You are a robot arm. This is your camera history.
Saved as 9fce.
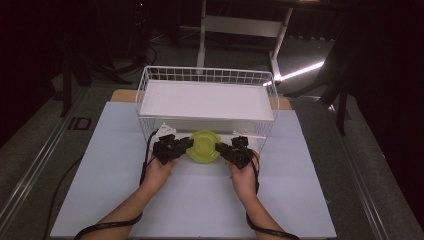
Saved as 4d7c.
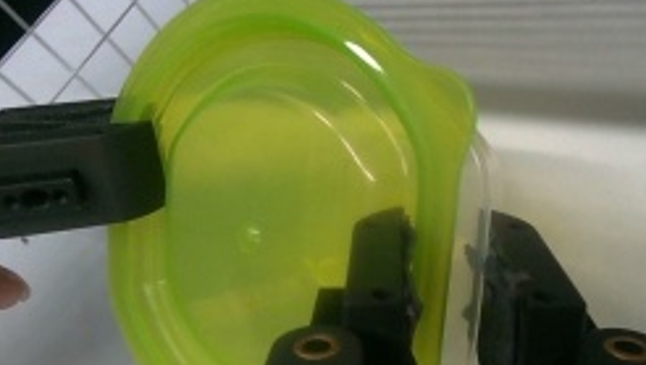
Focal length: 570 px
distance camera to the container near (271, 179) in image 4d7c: 13.4 cm
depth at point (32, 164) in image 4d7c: 12.2 cm
